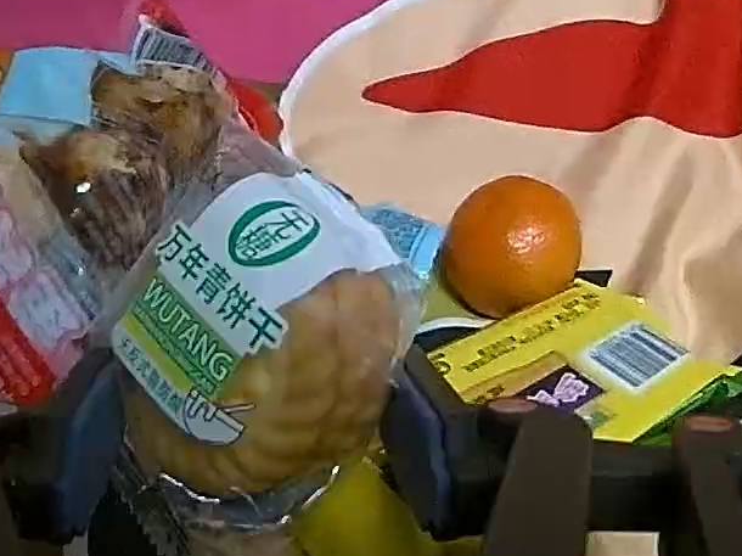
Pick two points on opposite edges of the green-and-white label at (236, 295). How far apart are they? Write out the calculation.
True size ~ 4.1 cm
Endpoints: (148, 393), (332, 191)
Size in the image = sqrt((332 - 148)**2 + (393 - 191)**2) = 273 px
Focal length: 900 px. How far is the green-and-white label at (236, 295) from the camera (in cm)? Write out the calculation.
Distance from the camera = focal length * true size / size in the image = 900 * 4.1 / 273 = 13.5 cm
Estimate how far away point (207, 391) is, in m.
0.12
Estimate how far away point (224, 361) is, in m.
0.12
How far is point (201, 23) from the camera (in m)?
0.29
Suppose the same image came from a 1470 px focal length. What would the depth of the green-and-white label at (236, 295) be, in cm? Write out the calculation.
Distance from the camera = focal length * true size / size in the image = 1470 * 4.1 / 273 = 22.1 cm
